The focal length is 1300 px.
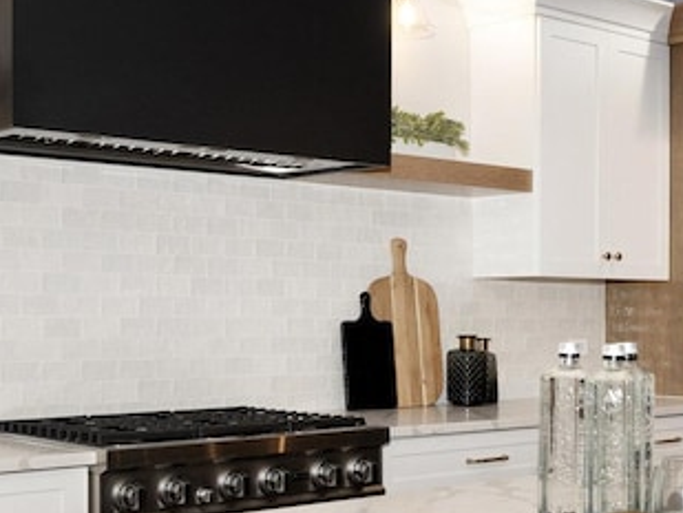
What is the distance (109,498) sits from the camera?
127 inches

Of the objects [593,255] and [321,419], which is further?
[593,255]

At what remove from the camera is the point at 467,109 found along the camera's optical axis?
5.22 m

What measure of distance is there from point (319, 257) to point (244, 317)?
0.40 m

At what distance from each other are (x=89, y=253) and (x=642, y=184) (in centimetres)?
248

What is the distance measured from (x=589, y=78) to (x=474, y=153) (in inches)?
21.4

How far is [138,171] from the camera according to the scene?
13.6 ft

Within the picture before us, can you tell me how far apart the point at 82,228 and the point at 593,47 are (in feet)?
7.50

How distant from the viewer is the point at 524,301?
542 centimetres

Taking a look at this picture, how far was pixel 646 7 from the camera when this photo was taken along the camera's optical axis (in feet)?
17.5

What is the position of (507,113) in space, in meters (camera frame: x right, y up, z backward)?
(0.65, 0.56, -5.09)

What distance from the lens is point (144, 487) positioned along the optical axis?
3278mm

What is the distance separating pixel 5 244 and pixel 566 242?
2.26 m

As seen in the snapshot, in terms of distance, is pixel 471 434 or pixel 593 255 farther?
pixel 593 255

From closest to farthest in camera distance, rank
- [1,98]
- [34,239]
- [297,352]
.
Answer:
1. [1,98]
2. [34,239]
3. [297,352]

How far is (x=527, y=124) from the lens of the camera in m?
5.01

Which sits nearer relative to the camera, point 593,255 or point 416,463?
point 416,463

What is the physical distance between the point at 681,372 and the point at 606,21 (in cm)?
150

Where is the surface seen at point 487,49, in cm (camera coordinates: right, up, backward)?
(58, 82, -517)

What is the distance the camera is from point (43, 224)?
3.89m

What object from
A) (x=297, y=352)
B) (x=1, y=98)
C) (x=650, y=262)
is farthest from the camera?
(x=650, y=262)

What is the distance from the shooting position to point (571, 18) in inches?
201

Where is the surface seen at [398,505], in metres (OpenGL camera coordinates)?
(0.10, -0.42, -2.19)
